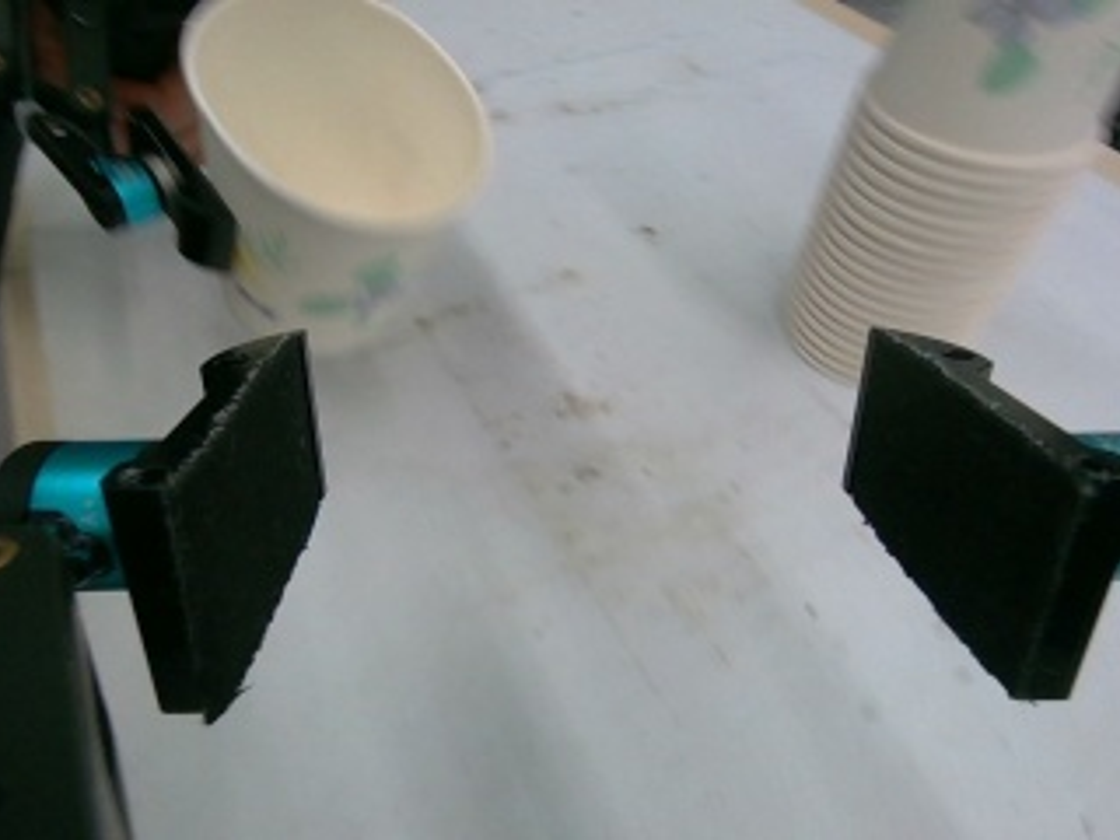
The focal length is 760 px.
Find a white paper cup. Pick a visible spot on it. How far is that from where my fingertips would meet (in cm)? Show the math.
Where the fingertips would meet: at (584, 463), depth ≈ 11.2 cm
White paper cup: at (341, 113), depth ≈ 24.4 cm
Ahead = object depth - fingertip depth = 24.4 - 11.2 = 13.2 cm
Right of the fingertips ≈ -6.8 cm
Down from the fingertips ≈ -10.5 cm
Straight-line distance = sqrt(ahead^2 + right^2 + down^2) = sqrt(13.2^2 + (-6.8)^2 + (-10.5)^2) = 18.2 cm
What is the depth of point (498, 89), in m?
0.445
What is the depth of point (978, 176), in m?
0.223
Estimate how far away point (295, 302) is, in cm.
24.5
